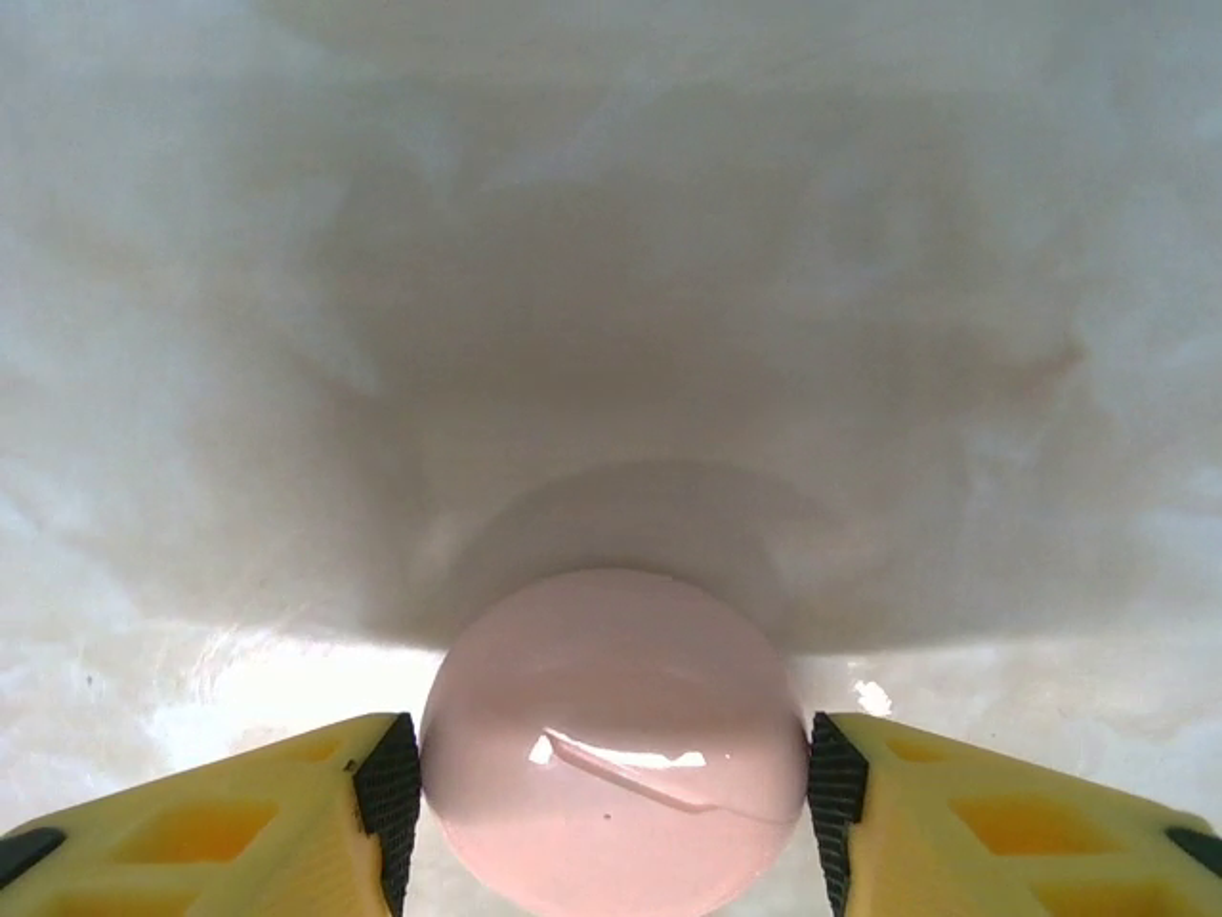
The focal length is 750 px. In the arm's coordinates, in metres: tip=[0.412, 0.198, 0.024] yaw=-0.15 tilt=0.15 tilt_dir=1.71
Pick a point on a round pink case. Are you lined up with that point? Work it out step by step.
Round pink case: pixel (611, 746)
Where the gripper would land: (616, 750)
Gap right in the image ≈ -0.001 m
Gap up in the image ≈ 0.004 m
Image right, in the arm's axes = (cos(yaw), sin(yaw)) = (cos(-0.15), sin(-0.15)) = (0.989, -0.149)
Image up, in the arm's axes = (-sin(yaw), cos(yaw)) = (0.149, 0.989)
Move = gap right × image right + gap up × image up = -0.001 × (0.989, -0.149) + 0.004 × (0.149, 0.989) = (0.000, 0.004) m
Target = tip + move = (0.412, 0.198) + (0.000, 0.004) = (0.412, 0.202) m
Distance to move = √(0.000² + 0.004²) = 0.004 m
Lined up (within 0.02 m)? 0.004 < 0.02, so yes
